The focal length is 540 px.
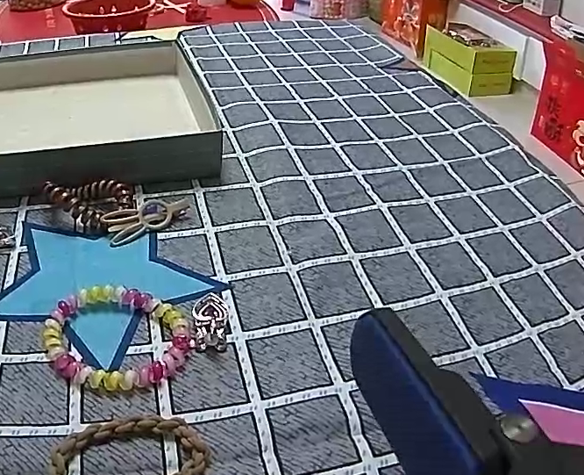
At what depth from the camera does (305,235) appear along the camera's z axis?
330 mm

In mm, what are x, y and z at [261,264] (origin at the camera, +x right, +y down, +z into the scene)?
(-17, 15, 307)

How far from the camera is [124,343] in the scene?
25.0 centimetres

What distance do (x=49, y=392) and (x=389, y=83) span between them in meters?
0.442

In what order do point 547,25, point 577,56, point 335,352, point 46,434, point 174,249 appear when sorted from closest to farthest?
point 46,434
point 335,352
point 174,249
point 577,56
point 547,25

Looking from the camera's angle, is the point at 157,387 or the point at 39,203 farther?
the point at 39,203

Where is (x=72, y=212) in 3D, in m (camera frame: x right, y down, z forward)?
(-0.132, -0.014, 0.306)

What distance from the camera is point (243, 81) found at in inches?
20.57

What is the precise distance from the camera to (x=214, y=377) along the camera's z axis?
24.2cm

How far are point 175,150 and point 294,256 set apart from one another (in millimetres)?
110

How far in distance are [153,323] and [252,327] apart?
49mm

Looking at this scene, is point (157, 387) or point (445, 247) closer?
point (157, 387)

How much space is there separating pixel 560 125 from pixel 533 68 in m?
0.376

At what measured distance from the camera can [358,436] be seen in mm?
223

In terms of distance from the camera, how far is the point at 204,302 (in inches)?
10.77

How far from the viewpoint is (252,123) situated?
0.444 metres

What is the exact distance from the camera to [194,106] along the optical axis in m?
0.447
